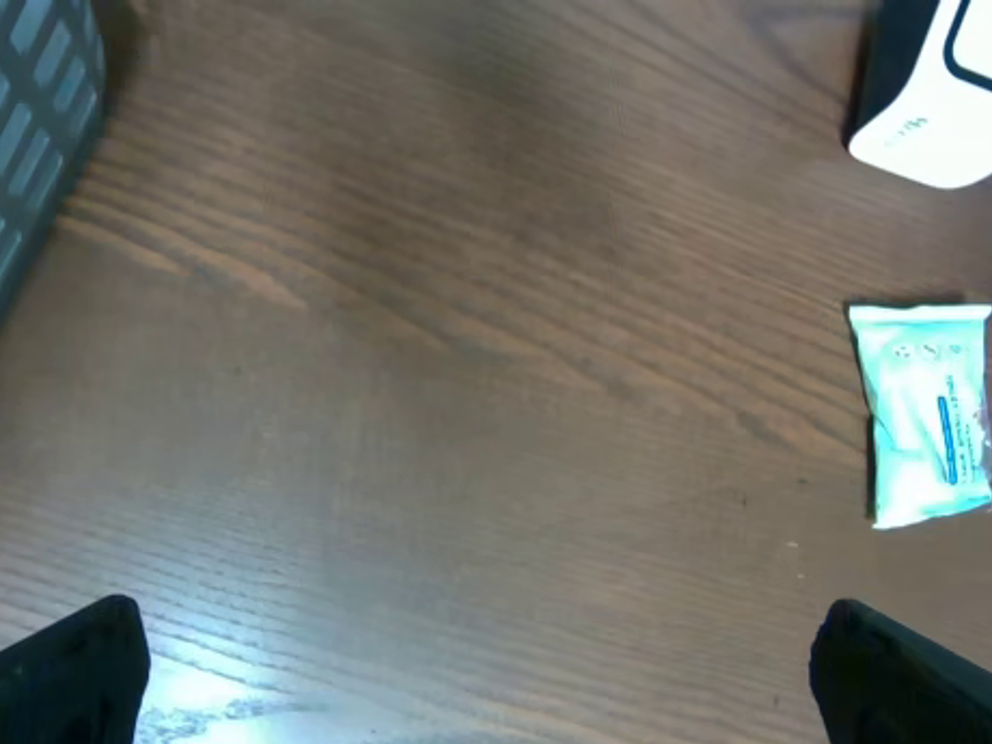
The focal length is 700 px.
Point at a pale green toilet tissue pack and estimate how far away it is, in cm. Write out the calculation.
Location: (917, 341)
Endpoints: (920, 307), (925, 519)
Span in pixels = sqrt((925 - 920)^2 + (519 - 307)^2) = 212 px
True span ≈ 13.0 cm
Depth = focal length * true span / span in pixels = 700 * 13.0 / 212 = 42.9 cm
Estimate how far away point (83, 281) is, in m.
0.328
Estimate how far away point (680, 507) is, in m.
0.387
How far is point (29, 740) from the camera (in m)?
0.076
